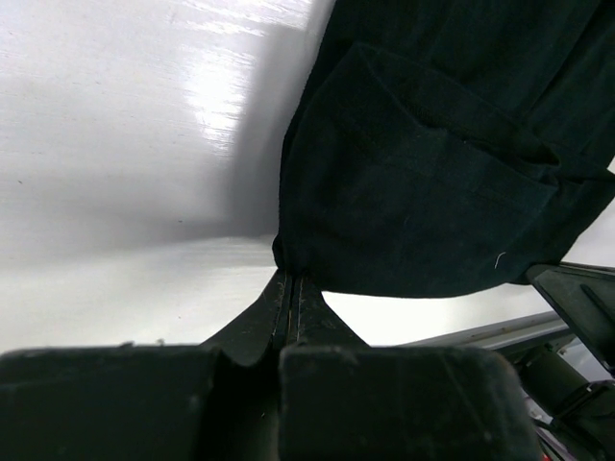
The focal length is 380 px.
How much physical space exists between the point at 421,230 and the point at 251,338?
141 mm

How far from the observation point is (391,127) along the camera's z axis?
6.04 inches

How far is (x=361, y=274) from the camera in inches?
7.75

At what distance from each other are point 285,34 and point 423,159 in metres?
0.084

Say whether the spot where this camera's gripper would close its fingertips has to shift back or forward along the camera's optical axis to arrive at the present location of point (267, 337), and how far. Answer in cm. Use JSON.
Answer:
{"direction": "back", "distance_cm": 6.7}

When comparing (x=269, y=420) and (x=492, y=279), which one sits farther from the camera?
(x=492, y=279)

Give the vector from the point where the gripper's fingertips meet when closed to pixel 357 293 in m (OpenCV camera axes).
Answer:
(0.031, 0.015, 0.052)

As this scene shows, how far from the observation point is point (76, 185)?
12.0cm

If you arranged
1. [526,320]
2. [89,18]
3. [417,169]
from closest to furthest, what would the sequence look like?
[89,18] < [417,169] < [526,320]

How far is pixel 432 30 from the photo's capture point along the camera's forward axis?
141mm

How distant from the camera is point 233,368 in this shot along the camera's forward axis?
4.2 centimetres

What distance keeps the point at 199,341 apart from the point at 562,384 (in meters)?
0.429

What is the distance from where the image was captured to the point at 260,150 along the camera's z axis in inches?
5.63

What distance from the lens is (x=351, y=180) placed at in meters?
0.160

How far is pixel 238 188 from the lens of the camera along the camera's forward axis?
14.9 centimetres

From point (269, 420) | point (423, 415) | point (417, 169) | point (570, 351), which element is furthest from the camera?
point (570, 351)

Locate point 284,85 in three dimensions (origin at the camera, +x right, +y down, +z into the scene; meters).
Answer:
(-0.009, -0.053, 0.132)

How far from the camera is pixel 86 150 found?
11.6 cm

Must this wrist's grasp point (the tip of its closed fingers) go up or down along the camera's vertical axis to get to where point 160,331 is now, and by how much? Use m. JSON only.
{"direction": "down", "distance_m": 0.029}

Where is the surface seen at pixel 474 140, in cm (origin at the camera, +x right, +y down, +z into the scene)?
(8.0, -4.7, 18.3)

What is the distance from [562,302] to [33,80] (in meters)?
0.304

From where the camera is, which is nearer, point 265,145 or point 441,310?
point 265,145

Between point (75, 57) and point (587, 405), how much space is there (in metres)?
0.518

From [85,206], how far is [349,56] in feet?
0.343

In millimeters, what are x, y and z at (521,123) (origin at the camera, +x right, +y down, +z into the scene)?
(111, -59, 196)

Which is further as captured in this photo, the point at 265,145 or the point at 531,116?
the point at 531,116

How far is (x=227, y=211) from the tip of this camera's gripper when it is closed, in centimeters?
3.8
